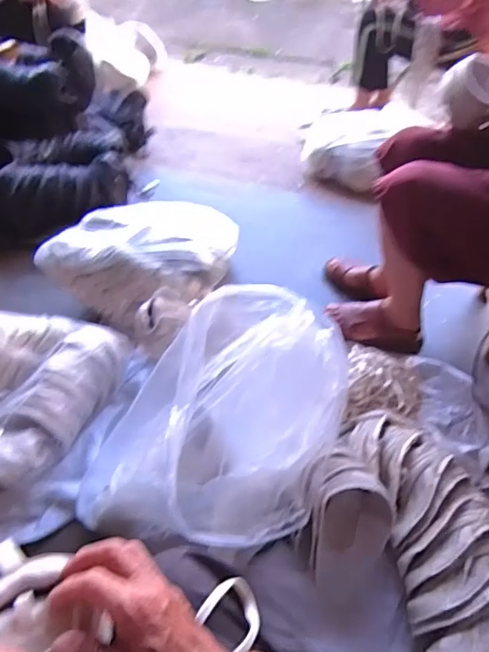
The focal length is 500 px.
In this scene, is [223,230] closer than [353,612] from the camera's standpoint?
No

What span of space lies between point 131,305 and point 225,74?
5.909 ft

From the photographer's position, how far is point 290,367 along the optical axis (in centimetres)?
89.2

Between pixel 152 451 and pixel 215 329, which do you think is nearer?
pixel 152 451

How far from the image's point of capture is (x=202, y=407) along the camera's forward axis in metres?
0.883

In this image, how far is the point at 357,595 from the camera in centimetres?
88.7

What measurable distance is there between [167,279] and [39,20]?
1.523 meters

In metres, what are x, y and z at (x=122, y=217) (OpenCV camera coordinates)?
(-0.321, -0.285, 1.330)

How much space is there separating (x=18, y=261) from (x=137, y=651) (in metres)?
1.327

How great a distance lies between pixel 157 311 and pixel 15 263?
62.8 cm

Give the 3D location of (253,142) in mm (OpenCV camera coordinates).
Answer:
(36, -740, 2034)

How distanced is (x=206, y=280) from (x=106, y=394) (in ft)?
1.231

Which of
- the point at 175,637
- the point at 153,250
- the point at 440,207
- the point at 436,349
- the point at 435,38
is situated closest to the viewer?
the point at 175,637

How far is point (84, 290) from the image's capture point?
122.2cm

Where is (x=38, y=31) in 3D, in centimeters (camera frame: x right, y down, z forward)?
(-83.9, -119.7, 205.5)

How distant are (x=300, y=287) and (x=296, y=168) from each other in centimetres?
69.0

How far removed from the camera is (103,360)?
3.569 feet

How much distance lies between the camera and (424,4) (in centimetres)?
182.5

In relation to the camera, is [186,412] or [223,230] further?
[223,230]

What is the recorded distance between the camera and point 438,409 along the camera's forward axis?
1213 mm

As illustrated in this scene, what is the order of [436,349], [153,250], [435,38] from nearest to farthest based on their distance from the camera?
[153,250] → [436,349] → [435,38]

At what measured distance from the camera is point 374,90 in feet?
7.052

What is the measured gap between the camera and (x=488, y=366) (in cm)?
128.9
